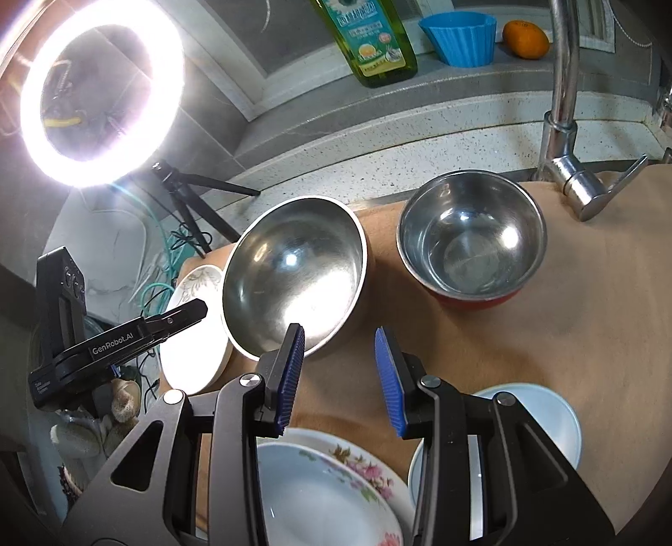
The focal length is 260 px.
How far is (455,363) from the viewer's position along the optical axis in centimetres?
17.3

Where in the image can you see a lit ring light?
[101,92]

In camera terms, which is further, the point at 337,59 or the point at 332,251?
the point at 337,59

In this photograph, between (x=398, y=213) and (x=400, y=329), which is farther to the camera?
(x=398, y=213)

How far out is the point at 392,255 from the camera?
23.9 centimetres

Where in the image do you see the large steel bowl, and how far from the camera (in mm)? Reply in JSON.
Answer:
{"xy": [293, 277], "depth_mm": 245}

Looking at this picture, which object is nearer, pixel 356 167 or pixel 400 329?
pixel 400 329

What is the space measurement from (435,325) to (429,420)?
0.14m

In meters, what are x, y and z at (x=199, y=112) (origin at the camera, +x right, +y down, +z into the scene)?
(-0.224, -0.250, 0.324)

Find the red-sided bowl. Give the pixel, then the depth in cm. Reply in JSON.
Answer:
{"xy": [470, 235], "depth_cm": 19.3}

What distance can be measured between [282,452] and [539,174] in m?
0.36

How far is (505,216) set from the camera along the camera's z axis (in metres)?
0.17

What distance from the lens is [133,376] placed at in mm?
428

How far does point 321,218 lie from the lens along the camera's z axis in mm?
217

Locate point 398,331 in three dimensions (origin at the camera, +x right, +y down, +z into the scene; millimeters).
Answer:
(50, 54, 205)

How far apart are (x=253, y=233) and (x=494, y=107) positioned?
349 millimetres

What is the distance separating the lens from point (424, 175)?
30.4cm

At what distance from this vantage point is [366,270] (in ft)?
0.54

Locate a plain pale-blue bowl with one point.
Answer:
(556, 418)

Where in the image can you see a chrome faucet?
(562, 106)

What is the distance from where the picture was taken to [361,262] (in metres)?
0.19

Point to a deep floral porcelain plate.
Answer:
[332, 492]

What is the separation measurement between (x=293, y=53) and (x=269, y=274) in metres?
0.38
